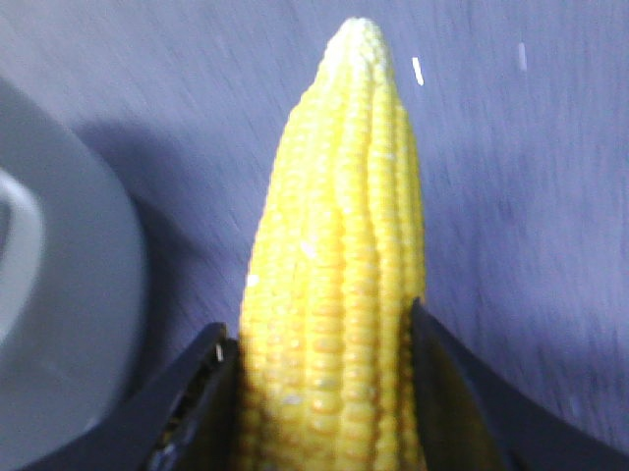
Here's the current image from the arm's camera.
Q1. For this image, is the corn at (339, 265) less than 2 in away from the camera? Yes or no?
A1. no

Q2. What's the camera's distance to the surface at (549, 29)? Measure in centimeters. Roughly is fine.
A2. ~30 cm

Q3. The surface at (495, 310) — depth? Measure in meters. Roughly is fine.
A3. ~0.23 m

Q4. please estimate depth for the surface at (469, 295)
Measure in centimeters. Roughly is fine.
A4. ~24 cm

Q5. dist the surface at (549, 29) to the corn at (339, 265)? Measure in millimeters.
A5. ~271 mm

